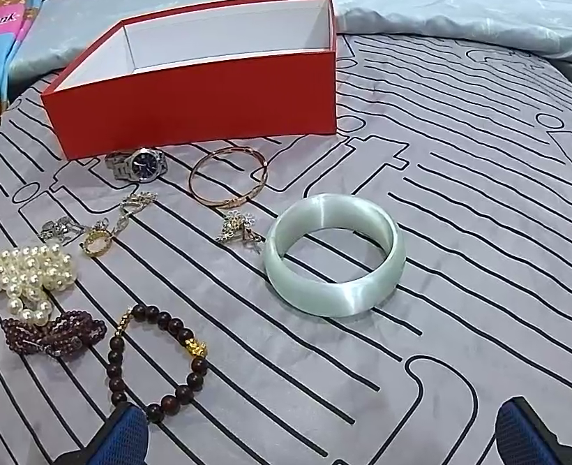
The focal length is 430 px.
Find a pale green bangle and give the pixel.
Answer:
[335, 264]

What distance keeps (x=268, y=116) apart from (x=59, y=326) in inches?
7.79

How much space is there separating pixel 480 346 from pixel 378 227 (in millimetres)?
85

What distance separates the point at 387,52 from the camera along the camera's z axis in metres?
0.423

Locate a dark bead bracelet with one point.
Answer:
(159, 362)

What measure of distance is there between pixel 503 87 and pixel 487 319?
0.268m

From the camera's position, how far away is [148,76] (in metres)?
0.282

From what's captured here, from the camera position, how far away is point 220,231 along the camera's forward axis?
0.850 feet

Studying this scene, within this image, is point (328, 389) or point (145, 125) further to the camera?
point (145, 125)

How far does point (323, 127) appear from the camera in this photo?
1.024 ft

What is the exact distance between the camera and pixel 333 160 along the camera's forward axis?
0.292 m

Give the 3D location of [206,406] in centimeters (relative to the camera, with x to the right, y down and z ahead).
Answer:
(-3.7, 7.7, 18.2)

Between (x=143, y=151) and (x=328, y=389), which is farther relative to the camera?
(x=143, y=151)

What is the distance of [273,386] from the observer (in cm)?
18.6

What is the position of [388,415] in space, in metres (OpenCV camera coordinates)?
(0.044, 0.078, 0.169)

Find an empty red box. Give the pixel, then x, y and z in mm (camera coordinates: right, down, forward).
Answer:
[201,96], at (-61, -98, 295)

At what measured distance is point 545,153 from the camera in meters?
0.284

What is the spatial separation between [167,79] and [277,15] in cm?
19.3

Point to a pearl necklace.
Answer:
(27,275)

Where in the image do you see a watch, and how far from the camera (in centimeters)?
(139,163), 29.9 centimeters

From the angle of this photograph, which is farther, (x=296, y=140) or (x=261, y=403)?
(x=296, y=140)

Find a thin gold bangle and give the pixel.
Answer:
(227, 176)

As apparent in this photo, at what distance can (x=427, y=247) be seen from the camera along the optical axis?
0.765 ft
